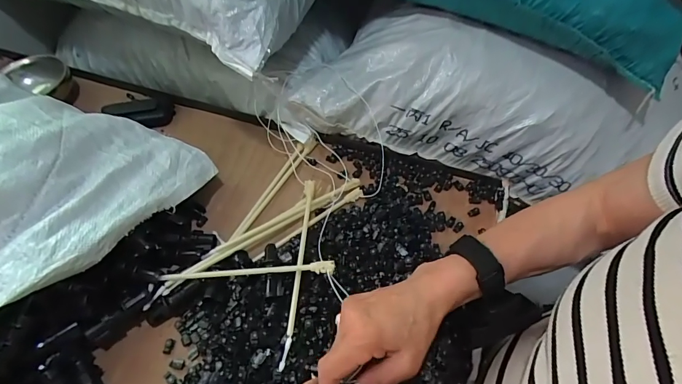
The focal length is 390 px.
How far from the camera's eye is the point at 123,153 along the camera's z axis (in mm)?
462

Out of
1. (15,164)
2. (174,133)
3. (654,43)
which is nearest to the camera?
(15,164)

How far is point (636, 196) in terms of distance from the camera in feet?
0.997

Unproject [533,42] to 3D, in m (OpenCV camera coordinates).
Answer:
(0.265, -0.206, 0.530)

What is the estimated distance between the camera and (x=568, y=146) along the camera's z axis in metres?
0.553

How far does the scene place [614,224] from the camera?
0.334 m

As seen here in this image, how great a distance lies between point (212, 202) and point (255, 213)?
5.9 cm

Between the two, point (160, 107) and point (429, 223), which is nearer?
point (429, 223)

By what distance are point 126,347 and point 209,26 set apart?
0.370m

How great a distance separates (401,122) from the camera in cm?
54.8

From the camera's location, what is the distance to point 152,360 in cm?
40.9

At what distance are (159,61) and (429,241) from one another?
1.700ft

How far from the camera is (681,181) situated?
261 millimetres

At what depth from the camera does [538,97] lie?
0.537m

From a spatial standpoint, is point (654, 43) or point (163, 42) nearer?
point (654, 43)

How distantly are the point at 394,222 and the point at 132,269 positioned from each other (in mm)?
306

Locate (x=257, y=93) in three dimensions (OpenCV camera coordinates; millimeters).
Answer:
(-123, -144, 565)

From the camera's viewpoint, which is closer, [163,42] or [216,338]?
[216,338]

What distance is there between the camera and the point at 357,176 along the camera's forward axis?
533 millimetres

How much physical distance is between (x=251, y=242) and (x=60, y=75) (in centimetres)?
45.0

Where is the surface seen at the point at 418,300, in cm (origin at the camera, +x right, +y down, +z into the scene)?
(6.4, 8.9, 32.0)

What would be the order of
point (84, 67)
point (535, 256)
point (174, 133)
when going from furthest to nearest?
1. point (84, 67)
2. point (174, 133)
3. point (535, 256)

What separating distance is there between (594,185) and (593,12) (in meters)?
0.253
